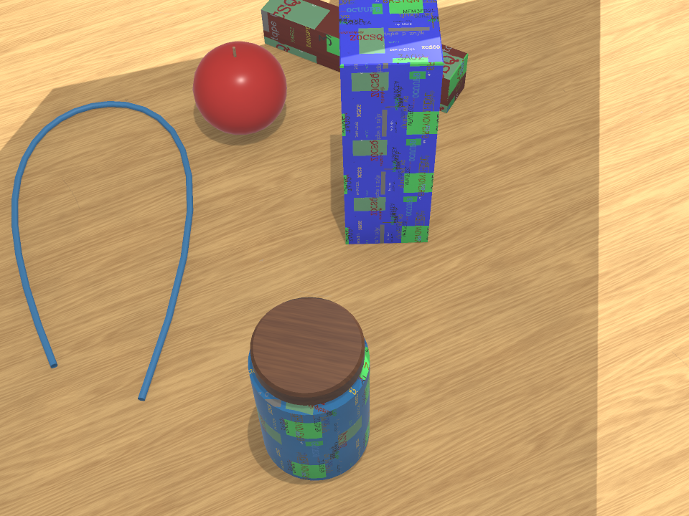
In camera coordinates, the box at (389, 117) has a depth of sixty-eight centimetres.
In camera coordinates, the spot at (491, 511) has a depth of sixty-seven centimetres.
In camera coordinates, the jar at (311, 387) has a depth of fifty-eight centimetres.
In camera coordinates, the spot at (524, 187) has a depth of eighty-four centimetres.
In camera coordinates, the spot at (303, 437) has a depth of sixty-two centimetres.
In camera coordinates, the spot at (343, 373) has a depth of fifty-eight centimetres.
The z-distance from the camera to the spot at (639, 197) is eighty-three centimetres.
